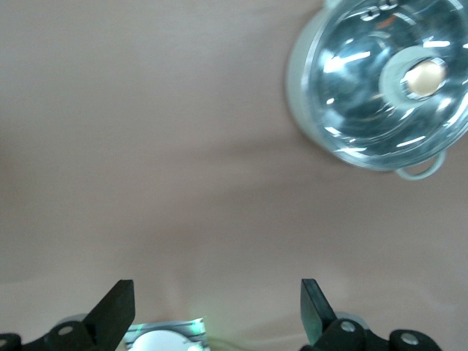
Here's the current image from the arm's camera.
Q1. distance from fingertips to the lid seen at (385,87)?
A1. 29.8 centimeters

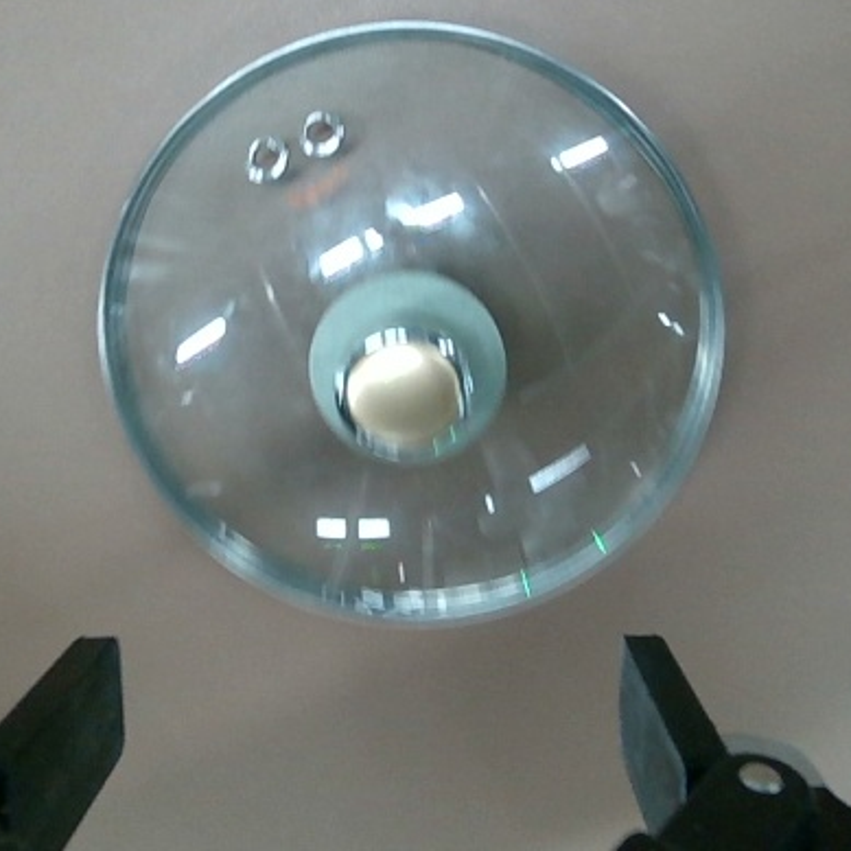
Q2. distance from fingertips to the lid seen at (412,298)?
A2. 15.2 centimeters

